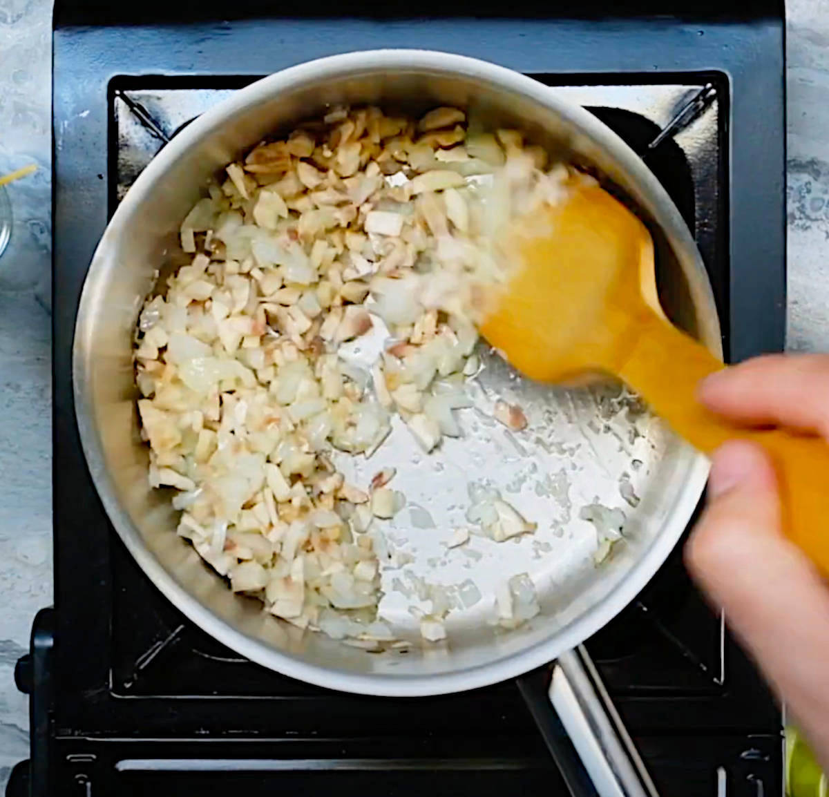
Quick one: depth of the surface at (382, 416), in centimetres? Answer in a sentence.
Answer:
Measured from the camera, the surface at (382, 416) is 64.7 cm away.
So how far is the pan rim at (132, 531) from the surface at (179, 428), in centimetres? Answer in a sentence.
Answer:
The actual distance between the pan rim at (132, 531) and the surface at (179, 428) is close to 5.4 cm.
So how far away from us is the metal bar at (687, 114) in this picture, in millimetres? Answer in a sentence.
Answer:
The range from the camera to the metal bar at (687, 114) is 620 mm.
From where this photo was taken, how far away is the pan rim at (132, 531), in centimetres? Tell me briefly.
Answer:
The depth of the pan rim at (132, 531) is 59.5 cm.
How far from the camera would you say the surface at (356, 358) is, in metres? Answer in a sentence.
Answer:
The camera sees the surface at (356, 358) at a depth of 0.648 m.
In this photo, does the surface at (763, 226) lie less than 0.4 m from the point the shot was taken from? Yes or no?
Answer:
no
